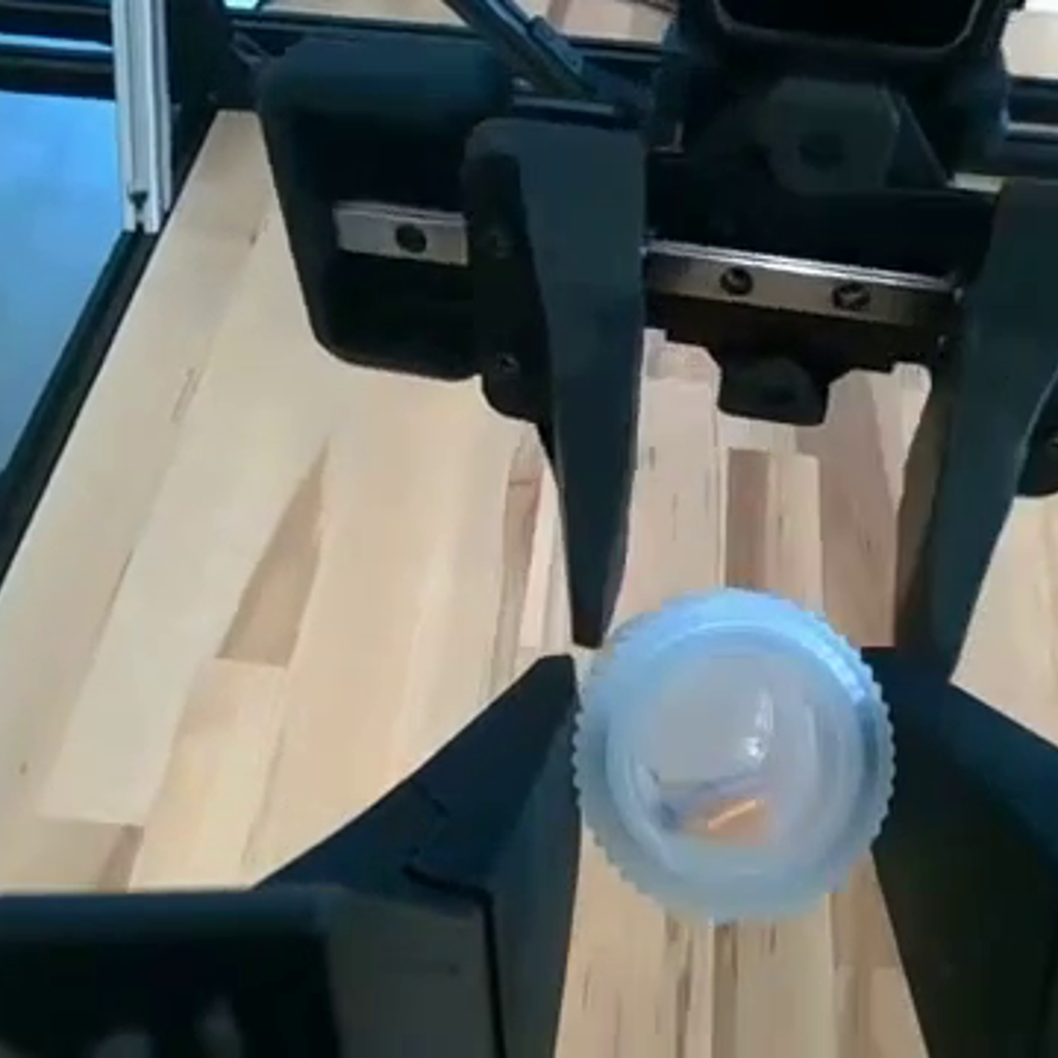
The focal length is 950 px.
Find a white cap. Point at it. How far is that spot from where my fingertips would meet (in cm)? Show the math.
Where the fingertips would meet: pixel (725, 694), depth ≈ 10.9 cm
White cap: pixel (736, 739), depth ≈ 9.3 cm
Forward = object depth - fingertip depth = 9.3 - 10.9 = -1.6 cm
Right of the fingertips ≈ -0.1 cm
Down from the fingertips ≈ 0.2 cm
Distance = sqrt(forward^2 + right^2 + down^2) = sqrt((-1.6)^2 + (-0.1)^2 + 0.2^2) = 1.6 cm
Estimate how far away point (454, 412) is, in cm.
46.8
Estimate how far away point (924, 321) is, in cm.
15.8
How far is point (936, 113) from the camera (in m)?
0.169
